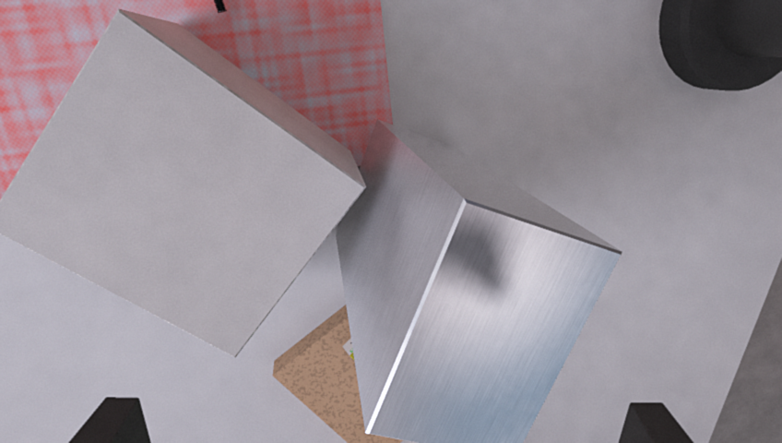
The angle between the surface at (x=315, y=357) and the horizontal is 0 degrees.
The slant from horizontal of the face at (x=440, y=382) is 0 degrees.
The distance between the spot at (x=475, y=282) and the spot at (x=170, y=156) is 132 mm.
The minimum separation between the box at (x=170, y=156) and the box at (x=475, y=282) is 9 mm.
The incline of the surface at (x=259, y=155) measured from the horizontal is 0 degrees.
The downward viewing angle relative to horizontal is 69 degrees.
